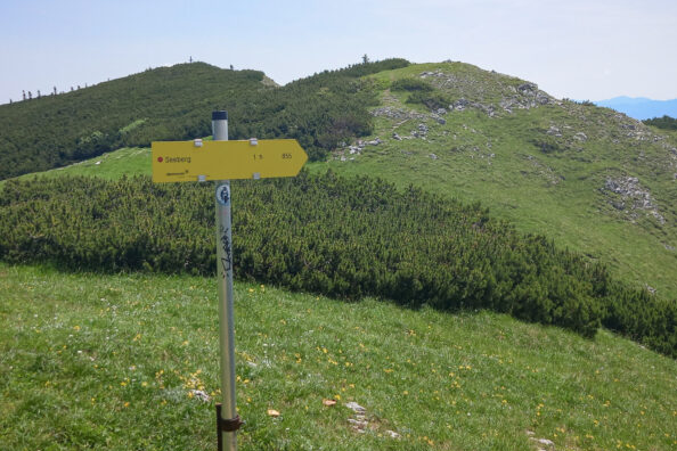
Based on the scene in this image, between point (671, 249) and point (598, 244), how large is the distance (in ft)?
23.6

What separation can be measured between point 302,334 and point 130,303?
5.42 meters

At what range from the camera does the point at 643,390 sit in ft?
53.7

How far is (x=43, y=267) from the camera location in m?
16.8

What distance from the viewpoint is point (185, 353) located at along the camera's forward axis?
10.7 meters

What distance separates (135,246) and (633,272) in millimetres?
29918

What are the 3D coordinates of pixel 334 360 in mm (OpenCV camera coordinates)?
(-136, 3769, 12891)

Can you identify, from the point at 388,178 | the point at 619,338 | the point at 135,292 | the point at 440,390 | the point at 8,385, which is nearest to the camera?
the point at 8,385

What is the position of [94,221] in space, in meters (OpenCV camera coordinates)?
(-10.66, -0.17, 19.71)

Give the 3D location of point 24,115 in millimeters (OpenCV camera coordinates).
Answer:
(-39476, -13790, 56803)

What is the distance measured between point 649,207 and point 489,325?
28839 millimetres

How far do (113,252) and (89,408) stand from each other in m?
10.6

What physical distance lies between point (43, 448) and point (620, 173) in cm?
4739

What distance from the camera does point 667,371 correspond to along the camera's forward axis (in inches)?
757

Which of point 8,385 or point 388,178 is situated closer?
point 8,385

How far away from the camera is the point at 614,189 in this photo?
135 ft

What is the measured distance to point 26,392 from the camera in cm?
805

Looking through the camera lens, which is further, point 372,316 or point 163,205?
point 163,205

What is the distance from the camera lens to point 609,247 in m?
33.3

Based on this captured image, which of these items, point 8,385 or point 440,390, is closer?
point 8,385

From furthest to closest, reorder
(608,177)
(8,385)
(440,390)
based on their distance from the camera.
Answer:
1. (608,177)
2. (440,390)
3. (8,385)

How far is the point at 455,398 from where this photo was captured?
1261cm

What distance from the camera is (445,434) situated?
10415 mm
